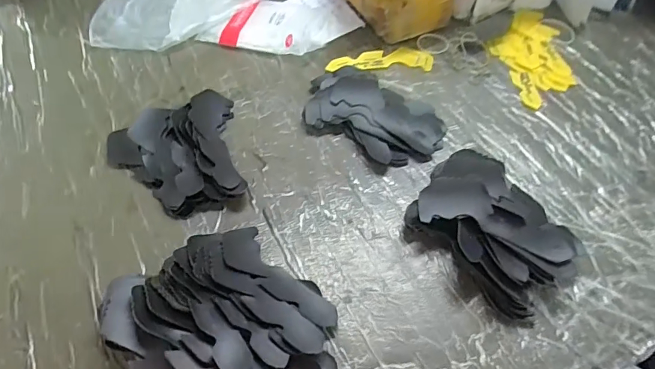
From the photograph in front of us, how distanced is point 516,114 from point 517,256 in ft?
0.742

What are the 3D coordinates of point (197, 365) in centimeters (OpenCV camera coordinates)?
(-10.6, 14.7, 38.7)

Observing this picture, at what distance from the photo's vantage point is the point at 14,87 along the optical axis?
2.037ft

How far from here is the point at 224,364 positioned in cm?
37.9

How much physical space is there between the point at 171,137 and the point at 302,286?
0.235 meters

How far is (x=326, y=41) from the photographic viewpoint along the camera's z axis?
0.688 m

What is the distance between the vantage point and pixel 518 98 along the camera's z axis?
0.611 meters

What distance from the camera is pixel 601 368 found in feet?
1.330

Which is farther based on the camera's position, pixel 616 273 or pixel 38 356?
pixel 616 273

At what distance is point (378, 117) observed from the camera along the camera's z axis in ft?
1.882

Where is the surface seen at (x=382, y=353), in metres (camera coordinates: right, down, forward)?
(0.049, 0.150, 0.421)

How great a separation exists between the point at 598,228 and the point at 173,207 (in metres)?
0.445

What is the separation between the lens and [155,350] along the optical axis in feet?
1.272

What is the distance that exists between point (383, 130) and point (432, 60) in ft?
0.522

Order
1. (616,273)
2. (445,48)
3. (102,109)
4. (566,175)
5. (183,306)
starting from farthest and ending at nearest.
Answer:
(445,48)
(102,109)
(566,175)
(616,273)
(183,306)

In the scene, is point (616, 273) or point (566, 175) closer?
point (616, 273)

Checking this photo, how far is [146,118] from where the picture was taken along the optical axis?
0.548 metres

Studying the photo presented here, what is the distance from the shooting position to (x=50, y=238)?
19.01 inches

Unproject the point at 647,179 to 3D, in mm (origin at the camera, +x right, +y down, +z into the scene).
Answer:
(357, -6, 529)

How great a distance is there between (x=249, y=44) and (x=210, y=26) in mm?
67

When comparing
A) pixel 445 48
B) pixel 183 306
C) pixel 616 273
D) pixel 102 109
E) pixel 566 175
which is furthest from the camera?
pixel 445 48

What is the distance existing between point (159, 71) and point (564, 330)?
1.849 ft

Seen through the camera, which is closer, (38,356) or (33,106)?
(38,356)
